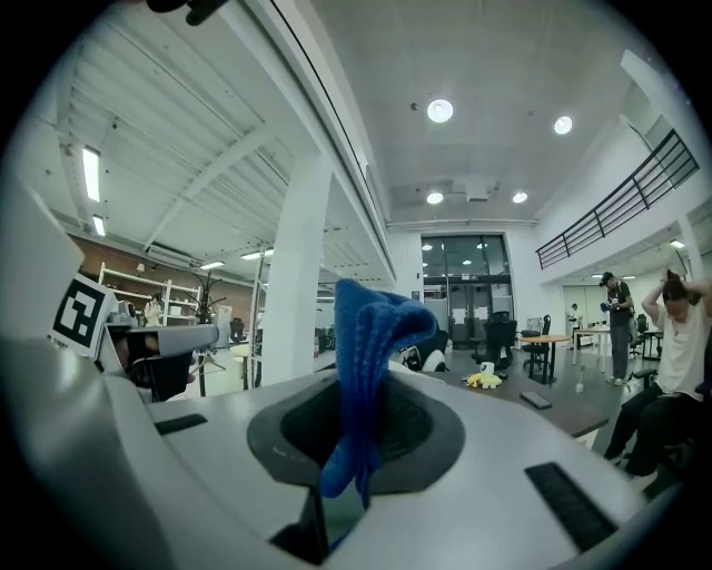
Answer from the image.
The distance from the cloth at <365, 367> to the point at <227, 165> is 201 cm.
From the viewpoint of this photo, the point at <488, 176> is 414 cm away.
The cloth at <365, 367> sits 9 cm from the camera.
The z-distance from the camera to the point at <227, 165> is 112 cm.
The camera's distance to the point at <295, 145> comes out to 104 cm.
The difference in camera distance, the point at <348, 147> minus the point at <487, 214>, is -373 cm.
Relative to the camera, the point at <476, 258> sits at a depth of 558 cm.
